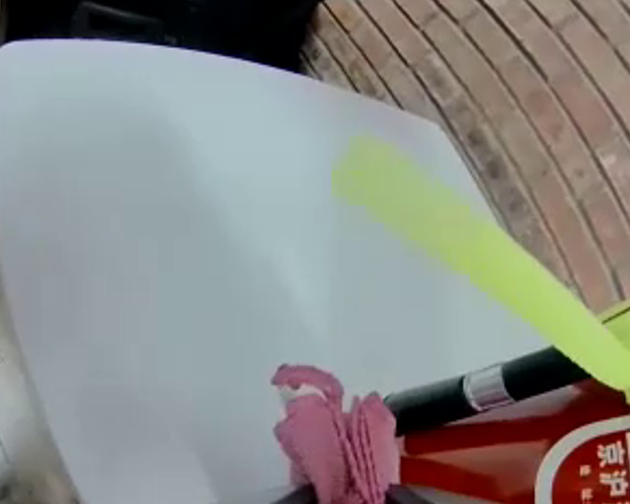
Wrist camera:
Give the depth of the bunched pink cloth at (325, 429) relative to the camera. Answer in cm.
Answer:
The depth is 9.5 cm.
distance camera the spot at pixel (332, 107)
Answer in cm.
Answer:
Somewhere near 34.4 cm.
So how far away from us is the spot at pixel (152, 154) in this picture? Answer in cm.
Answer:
The camera is 18.9 cm from the spot at pixel (152, 154).
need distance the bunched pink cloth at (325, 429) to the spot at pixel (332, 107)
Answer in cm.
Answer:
About 32.6 cm apart.
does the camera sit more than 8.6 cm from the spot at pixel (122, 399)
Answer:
yep
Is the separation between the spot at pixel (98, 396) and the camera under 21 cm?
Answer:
yep
